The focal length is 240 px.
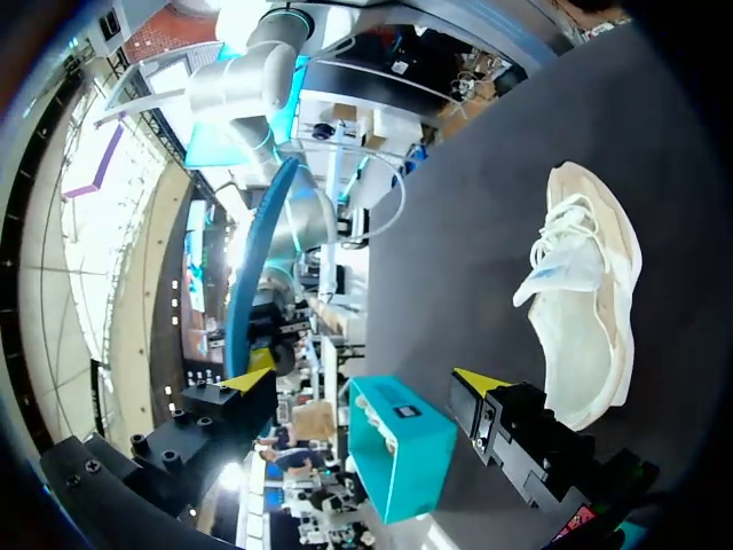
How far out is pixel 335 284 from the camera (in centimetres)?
230.5

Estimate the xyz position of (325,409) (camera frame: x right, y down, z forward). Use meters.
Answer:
(-0.358, 1.207, 2.032)

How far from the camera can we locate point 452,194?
0.49 m

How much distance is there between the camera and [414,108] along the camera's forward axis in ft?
5.36

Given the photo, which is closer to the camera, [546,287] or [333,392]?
[546,287]

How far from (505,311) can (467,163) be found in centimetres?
30.6

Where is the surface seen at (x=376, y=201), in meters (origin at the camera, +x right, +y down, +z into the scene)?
(0.174, -1.143, 3.340)

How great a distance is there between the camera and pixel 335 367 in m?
2.04

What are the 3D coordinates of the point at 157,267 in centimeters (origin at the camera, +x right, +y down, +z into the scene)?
(-475.8, -31.0, 407.5)

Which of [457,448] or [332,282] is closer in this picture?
[457,448]

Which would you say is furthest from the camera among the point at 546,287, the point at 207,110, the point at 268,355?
the point at 207,110

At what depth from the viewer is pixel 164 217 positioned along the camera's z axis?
13.306ft

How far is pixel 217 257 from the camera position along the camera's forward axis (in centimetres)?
555.1

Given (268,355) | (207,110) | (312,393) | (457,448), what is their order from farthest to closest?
(312,393) → (457,448) → (207,110) → (268,355)

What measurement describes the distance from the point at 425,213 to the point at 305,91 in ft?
5.30

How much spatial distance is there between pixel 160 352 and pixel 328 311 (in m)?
4.61

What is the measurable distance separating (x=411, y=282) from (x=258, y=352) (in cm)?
51.5

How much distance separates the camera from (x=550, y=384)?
173 mm

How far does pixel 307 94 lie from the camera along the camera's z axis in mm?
1443

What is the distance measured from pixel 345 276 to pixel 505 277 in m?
4.44

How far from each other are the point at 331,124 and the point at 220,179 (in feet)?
9.80

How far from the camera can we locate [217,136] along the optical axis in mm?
1030

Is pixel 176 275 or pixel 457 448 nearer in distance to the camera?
pixel 457 448
